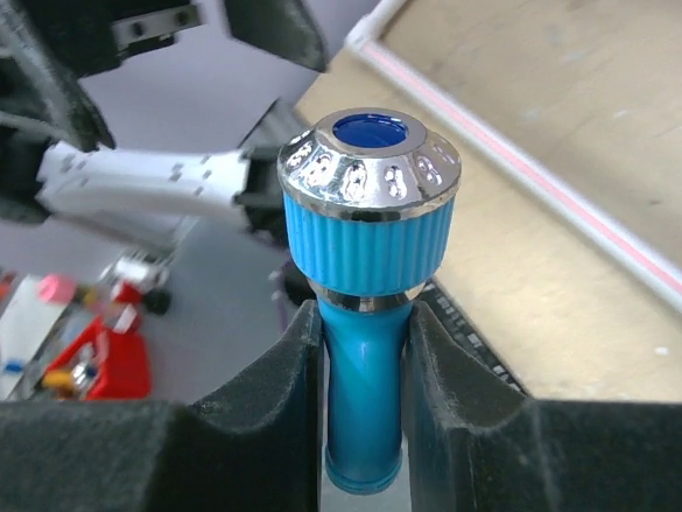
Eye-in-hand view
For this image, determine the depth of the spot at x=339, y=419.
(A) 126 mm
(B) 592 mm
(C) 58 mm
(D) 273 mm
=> (A)
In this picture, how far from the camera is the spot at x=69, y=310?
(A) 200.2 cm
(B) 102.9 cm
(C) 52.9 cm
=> (B)
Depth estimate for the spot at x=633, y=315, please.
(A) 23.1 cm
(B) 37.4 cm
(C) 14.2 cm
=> (B)
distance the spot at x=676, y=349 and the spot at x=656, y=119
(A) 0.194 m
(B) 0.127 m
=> (A)
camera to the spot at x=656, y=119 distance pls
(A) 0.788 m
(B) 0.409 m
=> (B)
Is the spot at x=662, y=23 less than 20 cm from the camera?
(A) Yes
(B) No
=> (B)
